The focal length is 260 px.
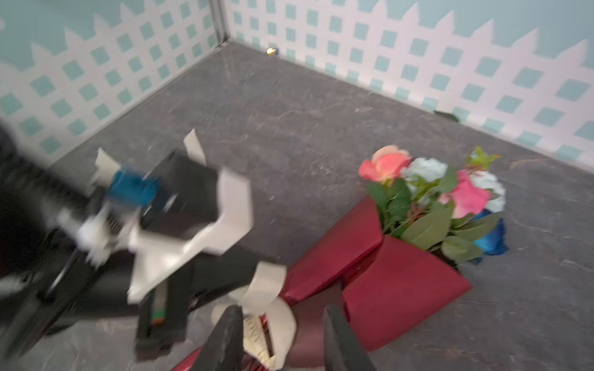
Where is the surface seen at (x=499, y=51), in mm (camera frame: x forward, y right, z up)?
(453, 340, 212)

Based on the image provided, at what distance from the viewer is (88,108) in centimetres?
55.2

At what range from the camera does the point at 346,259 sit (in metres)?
0.31

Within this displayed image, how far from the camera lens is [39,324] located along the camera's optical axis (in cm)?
14.1

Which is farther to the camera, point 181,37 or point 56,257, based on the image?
point 181,37

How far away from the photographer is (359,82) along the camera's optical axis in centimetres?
63.1

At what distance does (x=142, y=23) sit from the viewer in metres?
0.57

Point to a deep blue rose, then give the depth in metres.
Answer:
[493, 238], 0.329 metres

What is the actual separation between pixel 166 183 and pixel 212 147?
39.9cm

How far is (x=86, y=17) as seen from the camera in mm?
479

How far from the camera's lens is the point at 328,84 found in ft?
1.95

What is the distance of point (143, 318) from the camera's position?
0.489 feet

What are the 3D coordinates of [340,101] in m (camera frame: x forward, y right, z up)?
(0.562, 0.092, 0.170)

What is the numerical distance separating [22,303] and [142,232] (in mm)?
93

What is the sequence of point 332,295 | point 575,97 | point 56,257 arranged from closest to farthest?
point 56,257 < point 332,295 < point 575,97

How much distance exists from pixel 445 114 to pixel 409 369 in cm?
45.6

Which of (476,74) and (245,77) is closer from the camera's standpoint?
(476,74)

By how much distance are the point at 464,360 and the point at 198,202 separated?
1.156ft
